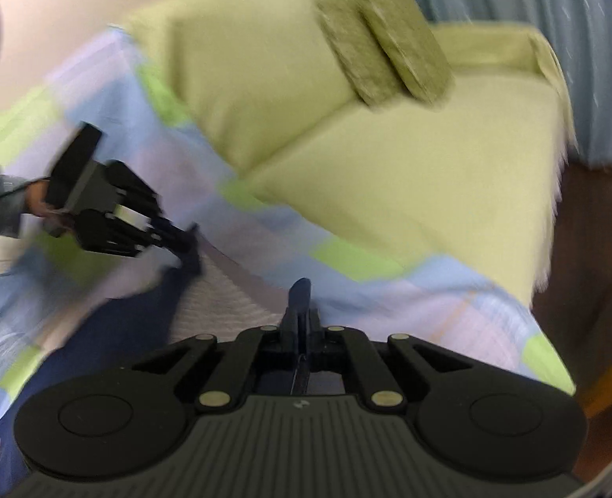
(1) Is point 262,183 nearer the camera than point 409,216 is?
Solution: No.
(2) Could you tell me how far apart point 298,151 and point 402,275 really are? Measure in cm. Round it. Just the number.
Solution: 51
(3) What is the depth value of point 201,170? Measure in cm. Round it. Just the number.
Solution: 53
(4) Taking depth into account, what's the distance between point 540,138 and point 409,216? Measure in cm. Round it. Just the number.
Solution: 39
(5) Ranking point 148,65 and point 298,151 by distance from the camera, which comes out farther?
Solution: point 298,151
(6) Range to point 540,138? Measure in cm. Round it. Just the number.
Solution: 43
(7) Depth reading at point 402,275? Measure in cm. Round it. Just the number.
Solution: 25
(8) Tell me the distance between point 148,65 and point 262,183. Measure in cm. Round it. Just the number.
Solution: 35
